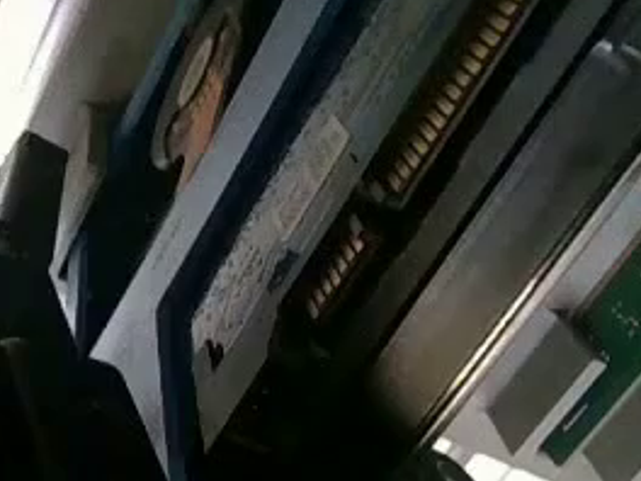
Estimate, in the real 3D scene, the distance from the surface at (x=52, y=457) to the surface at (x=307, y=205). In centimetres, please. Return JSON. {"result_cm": 4.0}
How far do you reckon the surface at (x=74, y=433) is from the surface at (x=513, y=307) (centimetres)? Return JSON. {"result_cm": 4.2}
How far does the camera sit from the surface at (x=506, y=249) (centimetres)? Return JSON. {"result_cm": 9.0}
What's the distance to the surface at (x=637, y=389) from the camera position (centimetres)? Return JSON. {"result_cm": 28.2}
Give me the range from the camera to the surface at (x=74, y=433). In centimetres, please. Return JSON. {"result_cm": 8.5}
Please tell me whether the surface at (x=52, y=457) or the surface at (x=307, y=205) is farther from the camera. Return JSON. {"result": "surface at (x=307, y=205)"}
